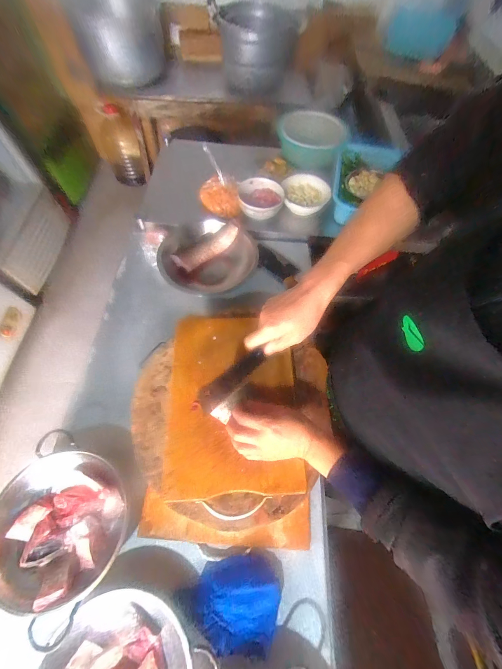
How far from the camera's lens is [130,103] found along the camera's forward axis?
41.49 inches

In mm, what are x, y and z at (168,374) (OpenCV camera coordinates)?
(-172, 84, 532)

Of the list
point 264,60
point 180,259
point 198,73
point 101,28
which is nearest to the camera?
point 180,259

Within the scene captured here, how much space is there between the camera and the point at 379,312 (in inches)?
13.22

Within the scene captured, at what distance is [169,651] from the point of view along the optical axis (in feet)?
1.398

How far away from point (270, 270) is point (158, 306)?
1.195 feet

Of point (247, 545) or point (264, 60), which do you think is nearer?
point (247, 545)

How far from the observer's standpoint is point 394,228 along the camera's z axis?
371 mm

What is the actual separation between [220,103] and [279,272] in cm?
99.5

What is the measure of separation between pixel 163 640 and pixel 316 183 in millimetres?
1165

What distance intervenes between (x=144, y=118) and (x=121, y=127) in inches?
6.41

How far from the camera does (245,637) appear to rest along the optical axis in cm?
42.8

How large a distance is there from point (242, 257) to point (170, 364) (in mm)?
422

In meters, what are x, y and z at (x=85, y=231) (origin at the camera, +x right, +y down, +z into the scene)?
(-1.021, -0.639, 1.571)

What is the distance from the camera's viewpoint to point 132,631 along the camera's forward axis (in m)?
0.427

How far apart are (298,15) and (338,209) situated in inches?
50.21

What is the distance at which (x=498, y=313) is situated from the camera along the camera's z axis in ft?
0.563

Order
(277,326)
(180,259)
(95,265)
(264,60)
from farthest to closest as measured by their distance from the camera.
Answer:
(95,265), (264,60), (180,259), (277,326)

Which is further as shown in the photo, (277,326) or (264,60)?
(264,60)

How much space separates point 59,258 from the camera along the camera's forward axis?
5.007 feet

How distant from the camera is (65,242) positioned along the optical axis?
5.062 ft

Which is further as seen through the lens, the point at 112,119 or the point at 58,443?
the point at 112,119

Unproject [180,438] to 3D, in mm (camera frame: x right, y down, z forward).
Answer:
(-129, 189, 462)
